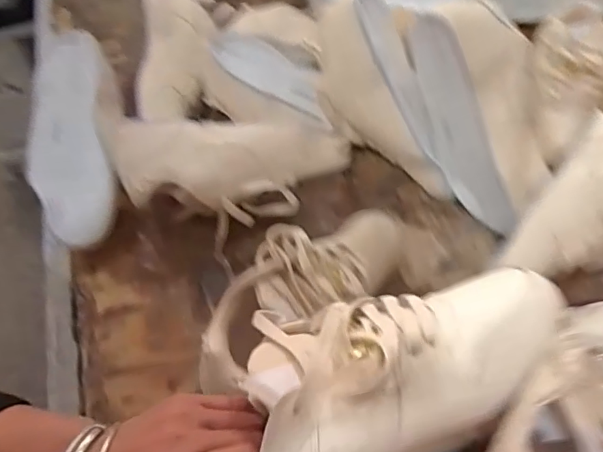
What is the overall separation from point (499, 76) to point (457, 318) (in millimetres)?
292

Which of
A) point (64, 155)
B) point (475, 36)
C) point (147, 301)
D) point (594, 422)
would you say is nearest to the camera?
point (594, 422)

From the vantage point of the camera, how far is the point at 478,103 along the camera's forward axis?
50.7 cm

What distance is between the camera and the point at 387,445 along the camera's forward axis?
0.277 meters

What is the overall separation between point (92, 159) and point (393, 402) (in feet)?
1.566

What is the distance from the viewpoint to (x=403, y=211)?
620 mm

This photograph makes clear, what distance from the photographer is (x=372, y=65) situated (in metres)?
0.523

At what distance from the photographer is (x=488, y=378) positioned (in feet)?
0.907

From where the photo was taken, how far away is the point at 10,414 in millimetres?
331

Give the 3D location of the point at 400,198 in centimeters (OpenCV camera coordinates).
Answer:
(11.8, -3.2, 61.6)

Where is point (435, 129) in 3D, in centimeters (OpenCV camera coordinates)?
(14.1, -10.2, 54.3)

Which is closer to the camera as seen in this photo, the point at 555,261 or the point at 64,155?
the point at 555,261

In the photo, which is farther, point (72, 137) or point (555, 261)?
point (72, 137)

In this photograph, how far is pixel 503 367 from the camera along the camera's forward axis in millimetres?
277

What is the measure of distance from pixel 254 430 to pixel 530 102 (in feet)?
1.340

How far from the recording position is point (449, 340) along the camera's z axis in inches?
11.32

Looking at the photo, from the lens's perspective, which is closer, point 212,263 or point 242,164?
point 242,164

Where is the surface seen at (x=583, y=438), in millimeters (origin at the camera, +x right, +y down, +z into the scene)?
(209, 158, 378)

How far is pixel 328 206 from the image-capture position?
0.614 m

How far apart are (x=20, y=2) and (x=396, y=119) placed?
1117 millimetres

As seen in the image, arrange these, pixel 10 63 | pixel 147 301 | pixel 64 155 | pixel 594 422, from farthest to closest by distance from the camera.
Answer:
pixel 10 63, pixel 64 155, pixel 147 301, pixel 594 422

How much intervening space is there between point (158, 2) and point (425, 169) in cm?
38.7

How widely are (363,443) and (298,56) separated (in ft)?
1.589
